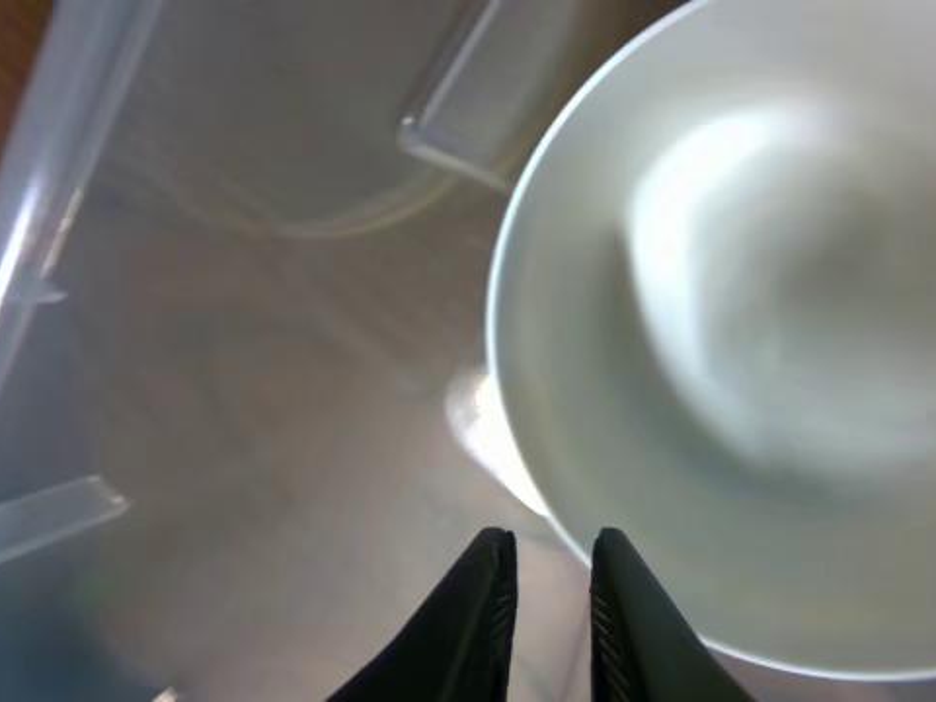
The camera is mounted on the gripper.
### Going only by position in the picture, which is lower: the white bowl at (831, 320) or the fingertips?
the fingertips

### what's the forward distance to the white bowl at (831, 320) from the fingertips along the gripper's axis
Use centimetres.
8.2 cm

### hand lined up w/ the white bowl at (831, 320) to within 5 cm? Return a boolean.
false

